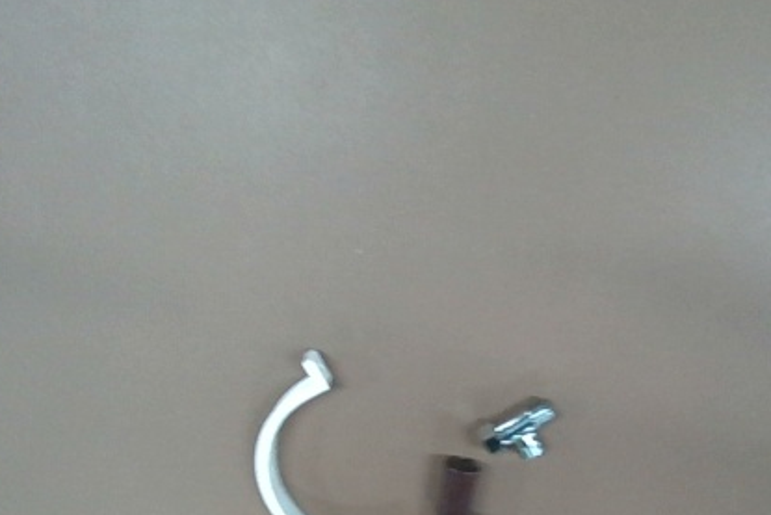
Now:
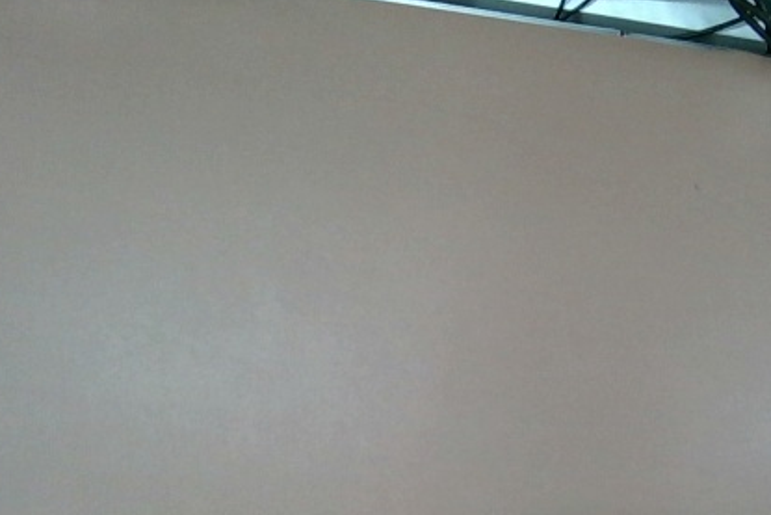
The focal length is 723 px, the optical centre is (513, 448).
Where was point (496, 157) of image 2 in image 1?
out of view
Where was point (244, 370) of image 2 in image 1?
[63, 21]
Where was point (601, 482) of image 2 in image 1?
[485, 231]
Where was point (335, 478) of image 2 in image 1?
[180, 179]
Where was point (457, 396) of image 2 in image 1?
[328, 100]
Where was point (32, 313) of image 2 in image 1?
out of view
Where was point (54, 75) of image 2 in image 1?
out of view
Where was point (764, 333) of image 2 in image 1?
[709, 78]
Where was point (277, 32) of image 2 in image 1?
out of view
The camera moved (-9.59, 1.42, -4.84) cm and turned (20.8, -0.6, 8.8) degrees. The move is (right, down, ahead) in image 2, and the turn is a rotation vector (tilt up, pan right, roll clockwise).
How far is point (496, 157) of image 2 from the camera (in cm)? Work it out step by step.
Match in image 1: out of view, so can't triangulate
Depth ≈ 58.3 cm
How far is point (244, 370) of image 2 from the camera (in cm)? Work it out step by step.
Match in image 1: (63, 21)
Lens distortion: small
Without the rotation = (63, 21) rotated by (-20.8, 0.6, -8.8) degrees = (89, 385)
Parallax in x = 89 - 244 = -155 px
Pixels from centre = 89 - 513 = -424 px
Depth = (focal length × move right - pixels from centre × move ahead) / parallax = (723 × (-9.59) - (-424) × (-4.84)) / (-155) = (-6933.57 - 2052.16) / (-155) = -8985.73 / (-155) = 58.0 cm
